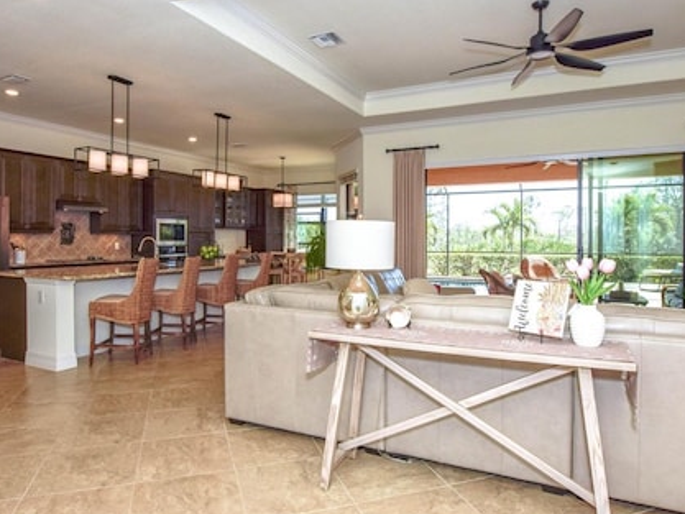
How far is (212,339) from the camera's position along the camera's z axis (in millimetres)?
5589

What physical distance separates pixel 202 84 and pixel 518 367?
3.93 m

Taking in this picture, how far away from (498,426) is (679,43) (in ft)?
13.3

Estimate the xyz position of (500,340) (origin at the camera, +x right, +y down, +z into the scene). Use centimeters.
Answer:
(68, 36, 218)

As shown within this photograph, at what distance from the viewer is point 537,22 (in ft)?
12.8

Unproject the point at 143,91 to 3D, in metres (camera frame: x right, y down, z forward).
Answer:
(-2.07, -1.72, 5.03)

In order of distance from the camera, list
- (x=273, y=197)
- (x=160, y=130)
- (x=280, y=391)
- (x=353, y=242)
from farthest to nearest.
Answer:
(x=273, y=197) → (x=160, y=130) → (x=280, y=391) → (x=353, y=242)

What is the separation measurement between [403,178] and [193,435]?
15.0 feet

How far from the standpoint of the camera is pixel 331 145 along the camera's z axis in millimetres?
8060

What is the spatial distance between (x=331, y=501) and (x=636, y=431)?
135 cm

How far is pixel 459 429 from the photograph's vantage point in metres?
2.50

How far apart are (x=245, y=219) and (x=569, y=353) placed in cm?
858

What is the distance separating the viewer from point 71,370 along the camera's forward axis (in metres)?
4.27

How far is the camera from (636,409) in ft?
6.82

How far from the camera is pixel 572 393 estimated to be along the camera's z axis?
89.4 inches

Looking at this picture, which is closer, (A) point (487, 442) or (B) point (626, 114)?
(A) point (487, 442)

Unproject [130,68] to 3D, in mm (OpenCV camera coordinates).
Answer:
(-1904, -1695, 4340)

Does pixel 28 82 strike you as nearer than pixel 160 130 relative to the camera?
Yes

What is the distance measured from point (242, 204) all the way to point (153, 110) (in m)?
4.10

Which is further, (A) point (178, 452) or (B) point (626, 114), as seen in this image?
(B) point (626, 114)

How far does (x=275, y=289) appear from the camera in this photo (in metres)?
3.06

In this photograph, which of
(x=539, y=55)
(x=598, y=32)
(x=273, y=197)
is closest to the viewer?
(x=539, y=55)

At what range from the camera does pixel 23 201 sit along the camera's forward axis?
597 centimetres
